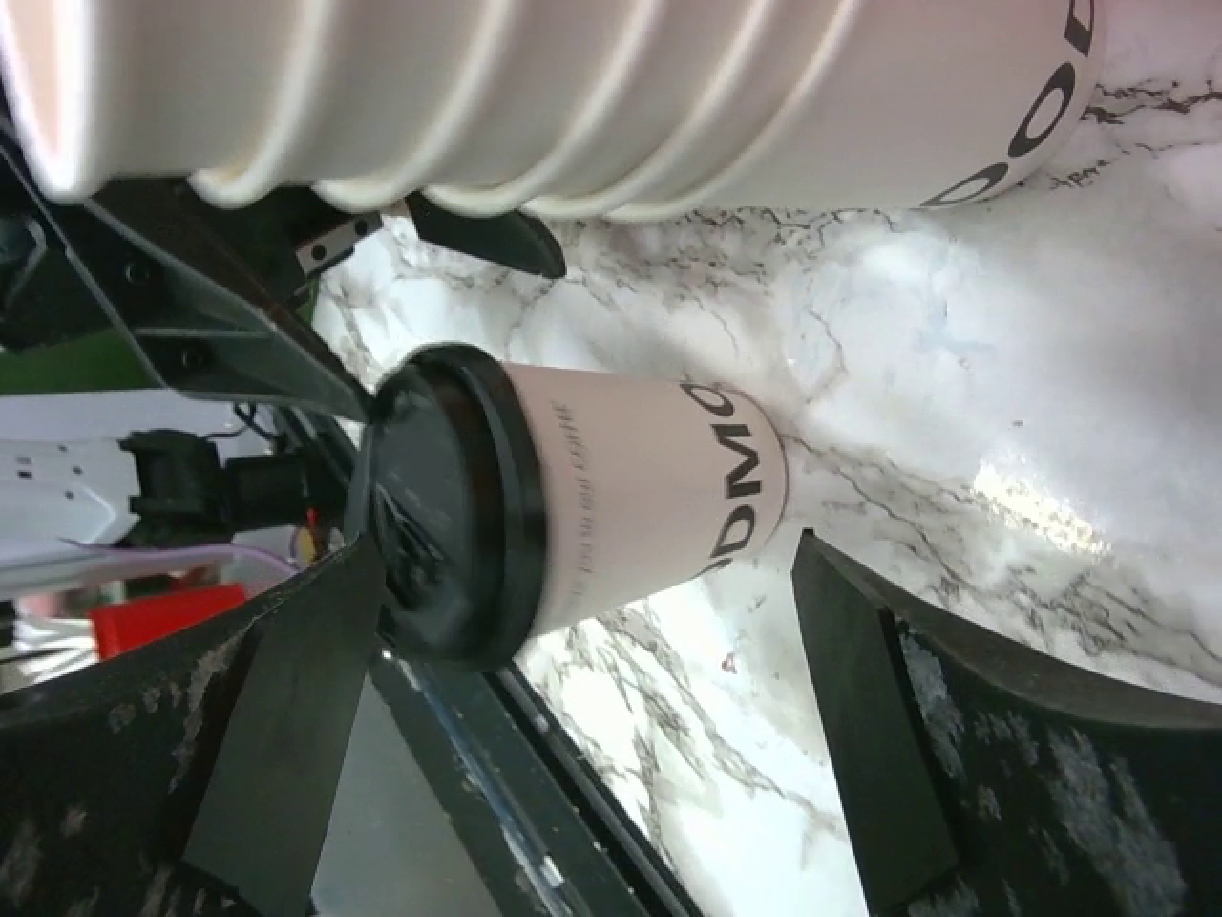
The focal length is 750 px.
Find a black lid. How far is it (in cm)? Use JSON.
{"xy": [451, 501], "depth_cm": 17.7}
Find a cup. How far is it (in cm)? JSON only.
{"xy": [537, 497], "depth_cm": 17.2}
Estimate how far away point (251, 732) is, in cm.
9.7
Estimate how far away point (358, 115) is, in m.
0.078
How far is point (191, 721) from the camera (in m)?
0.083
